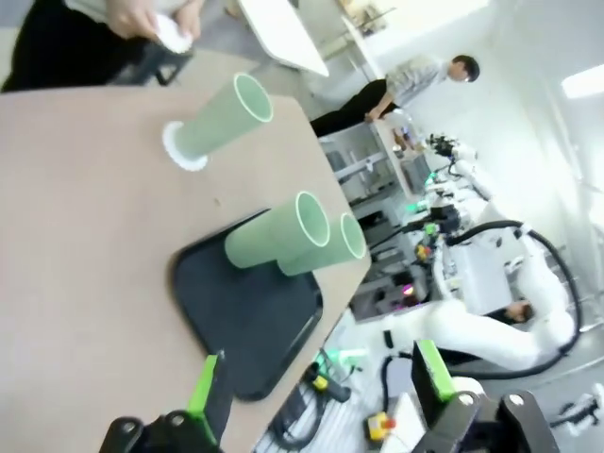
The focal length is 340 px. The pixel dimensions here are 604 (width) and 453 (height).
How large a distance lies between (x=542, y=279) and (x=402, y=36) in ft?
10.963

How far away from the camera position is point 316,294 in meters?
0.749

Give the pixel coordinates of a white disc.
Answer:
(172,35)

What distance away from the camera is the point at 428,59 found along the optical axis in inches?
83.67

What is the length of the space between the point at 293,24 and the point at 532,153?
4.402 meters

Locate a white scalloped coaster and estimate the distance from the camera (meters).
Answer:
(177, 157), 0.542 meters

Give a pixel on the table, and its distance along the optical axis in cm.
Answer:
(86,237), 36.4 cm

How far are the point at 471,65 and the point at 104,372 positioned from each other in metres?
2.742

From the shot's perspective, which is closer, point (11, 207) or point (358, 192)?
point (11, 207)

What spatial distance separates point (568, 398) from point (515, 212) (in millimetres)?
2852

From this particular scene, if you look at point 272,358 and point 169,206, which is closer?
point 169,206

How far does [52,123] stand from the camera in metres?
0.357

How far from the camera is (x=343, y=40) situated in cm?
352.1

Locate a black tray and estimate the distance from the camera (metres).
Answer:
(256, 322), 0.566 metres

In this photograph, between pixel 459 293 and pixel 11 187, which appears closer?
pixel 11 187

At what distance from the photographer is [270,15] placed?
1211mm

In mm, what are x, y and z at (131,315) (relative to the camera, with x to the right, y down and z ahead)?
(-209, 102, 384)

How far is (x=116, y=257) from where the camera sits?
39.4cm

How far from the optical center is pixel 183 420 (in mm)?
92

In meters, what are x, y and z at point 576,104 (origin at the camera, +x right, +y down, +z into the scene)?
(2.784, -1.302, 2.494)

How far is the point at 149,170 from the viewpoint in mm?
484
